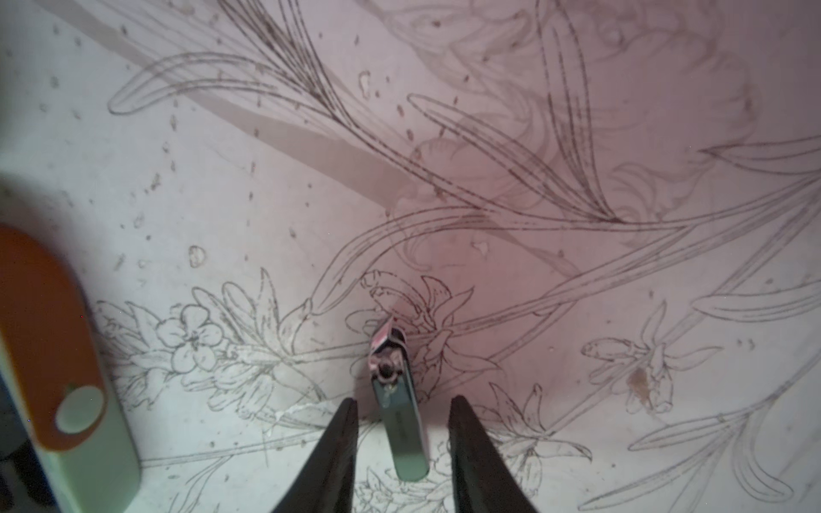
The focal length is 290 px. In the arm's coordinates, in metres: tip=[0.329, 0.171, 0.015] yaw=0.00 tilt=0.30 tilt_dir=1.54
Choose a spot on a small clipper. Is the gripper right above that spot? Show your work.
Small clipper: at (400, 417)
Spot straight below the gripper: (406, 415)
Error right in the image ~ -0.002 m
Error up in the image ~ 0.002 m
Image right, in the arm's axes = (cos(yaw), sin(yaw)) = (cos(0.00), sin(0.00)) = (1.000, 0.000)
Image up, in the arm's axes = (-sin(yaw), cos(yaw)) = (0.000, 1.000)
Move = error right * image right + error up * image up = -0.002 * (1.000, 0.000) + 0.002 * (0.000, 1.000) = (-0.002, 0.002) m
Target = tip + move = (0.329, 0.171) + (-0.002, 0.002) = (0.327, 0.173) m
Length of the move = sqrt((-0.002)**2 + 0.002**2) = 0.003 m
Lined up (within 0.02 m)? 0.003 < 0.02, so yes
